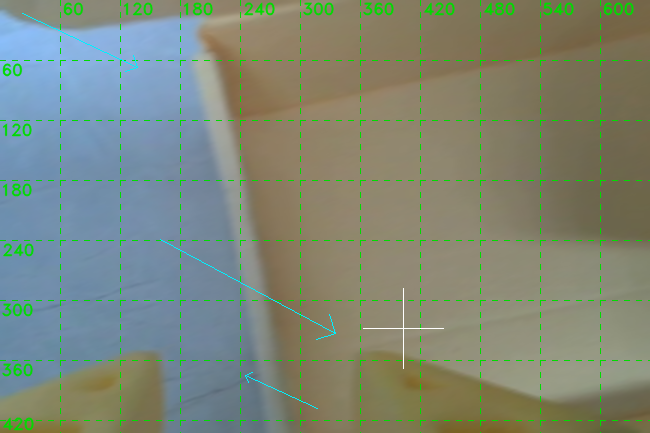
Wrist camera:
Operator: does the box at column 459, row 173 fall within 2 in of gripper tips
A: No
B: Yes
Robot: A: No
